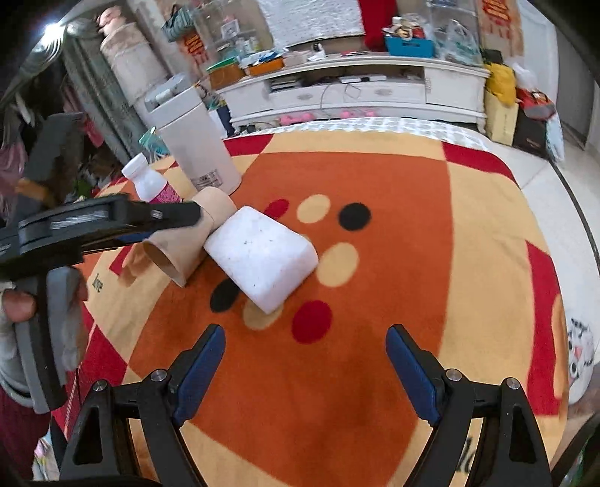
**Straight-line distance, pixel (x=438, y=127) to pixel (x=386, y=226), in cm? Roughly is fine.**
About 24 centimeters.

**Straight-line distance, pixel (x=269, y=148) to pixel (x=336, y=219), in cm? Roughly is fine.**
About 20 centimeters.

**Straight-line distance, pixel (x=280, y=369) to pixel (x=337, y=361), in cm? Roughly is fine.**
About 4 centimeters.

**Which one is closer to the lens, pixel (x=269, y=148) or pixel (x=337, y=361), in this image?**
Pixel (x=337, y=361).

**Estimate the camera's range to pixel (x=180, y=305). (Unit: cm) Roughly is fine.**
About 20 centimeters.

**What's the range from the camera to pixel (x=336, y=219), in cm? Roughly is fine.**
About 20 centimeters.

